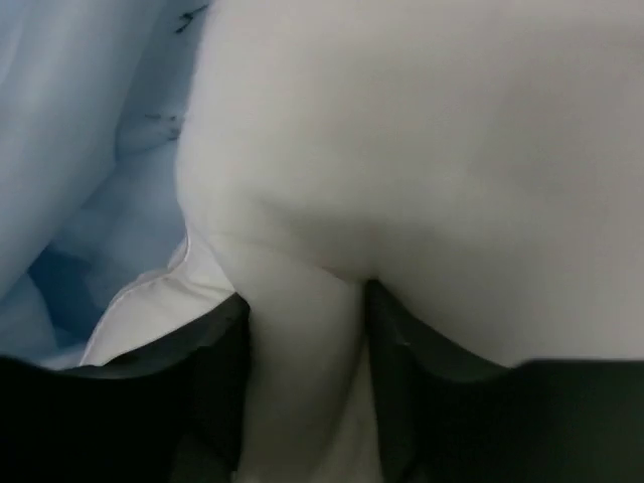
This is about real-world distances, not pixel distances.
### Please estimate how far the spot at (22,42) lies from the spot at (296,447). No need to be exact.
From the spot at (22,42) to the spot at (296,447) it is 221 millimetres.

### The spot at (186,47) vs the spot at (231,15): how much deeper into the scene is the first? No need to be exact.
The spot at (186,47) sits deeper in the scene than the spot at (231,15), by 52 millimetres.

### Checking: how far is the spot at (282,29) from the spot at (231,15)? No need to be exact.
Between the spot at (282,29) and the spot at (231,15), the distance is 23 millimetres.

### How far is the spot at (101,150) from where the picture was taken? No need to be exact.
Seen from the camera, the spot at (101,150) lies at a depth of 220 millimetres.

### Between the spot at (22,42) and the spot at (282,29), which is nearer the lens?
Between the spot at (282,29) and the spot at (22,42), the one more in the foreground is the spot at (282,29).

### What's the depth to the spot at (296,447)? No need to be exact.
The camera is separated from the spot at (296,447) by 134 millimetres.

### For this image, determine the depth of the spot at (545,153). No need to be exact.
The z-distance from the camera to the spot at (545,153) is 147 millimetres.

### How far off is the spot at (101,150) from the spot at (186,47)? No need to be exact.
The distance of the spot at (186,47) from the spot at (101,150) is about 75 millimetres.

